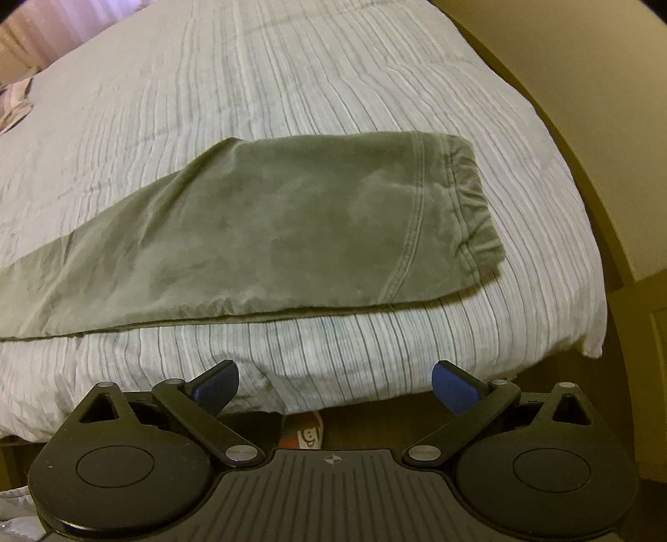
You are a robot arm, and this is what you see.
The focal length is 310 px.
In the real scene, the spot at (180,74) and the spot at (340,435) are separated by 40in, point to point.
A straight line from the spot at (77,233) to the spot at (530,300) would be 26in long.
The estimated depth of the spot at (340,435) from the camera is 33in.
Measured in 3D, the distance from the spot at (236,269) to the spot at (175,74) is 21in.
